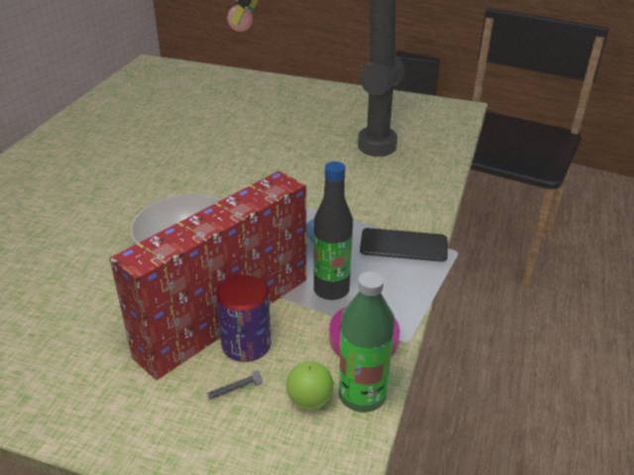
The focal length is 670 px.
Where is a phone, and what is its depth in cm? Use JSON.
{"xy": [404, 244], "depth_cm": 118.3}
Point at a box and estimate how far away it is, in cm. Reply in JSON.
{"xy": [200, 260], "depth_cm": 90.0}
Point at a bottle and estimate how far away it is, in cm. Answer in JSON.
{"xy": [366, 346], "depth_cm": 82.6}
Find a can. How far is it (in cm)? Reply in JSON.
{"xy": [244, 318], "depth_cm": 91.4}
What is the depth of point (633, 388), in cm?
209.7
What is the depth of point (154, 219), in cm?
119.1
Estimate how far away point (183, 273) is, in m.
0.89
